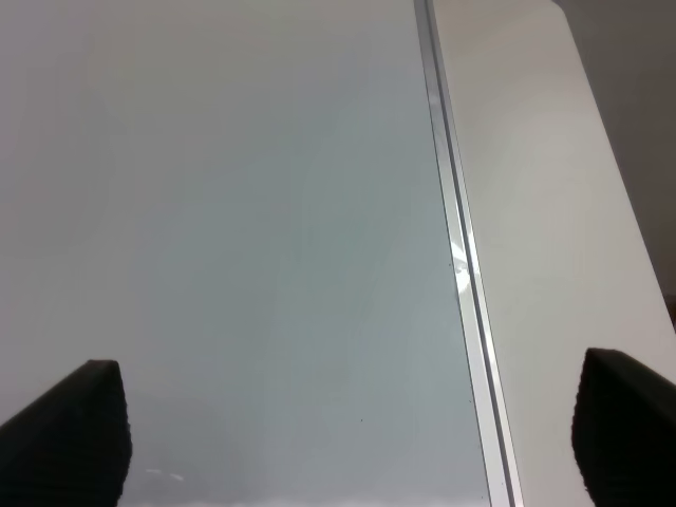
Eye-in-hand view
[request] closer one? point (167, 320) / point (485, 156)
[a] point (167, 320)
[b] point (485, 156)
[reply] [a] point (167, 320)
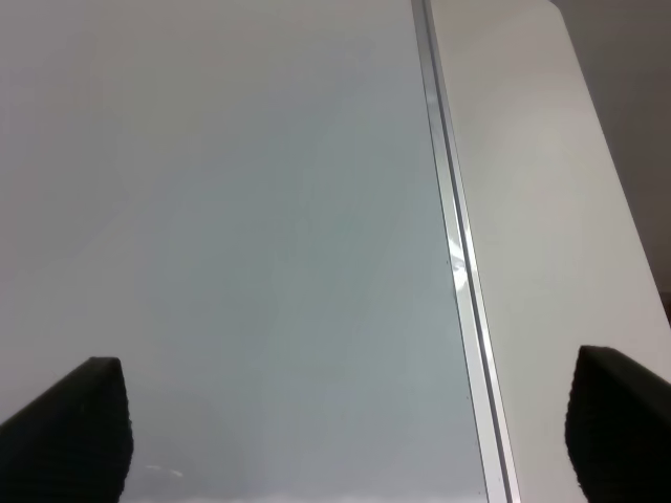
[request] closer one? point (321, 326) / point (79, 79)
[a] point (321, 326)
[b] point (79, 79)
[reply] [a] point (321, 326)
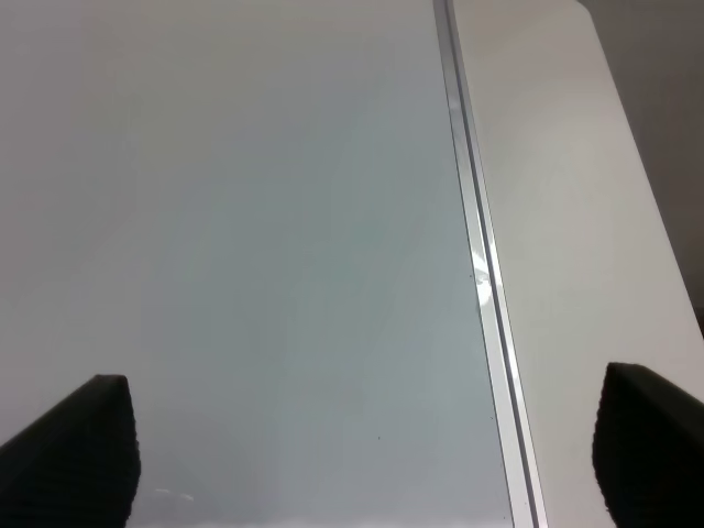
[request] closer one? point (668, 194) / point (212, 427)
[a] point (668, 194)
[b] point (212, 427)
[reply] [b] point (212, 427)
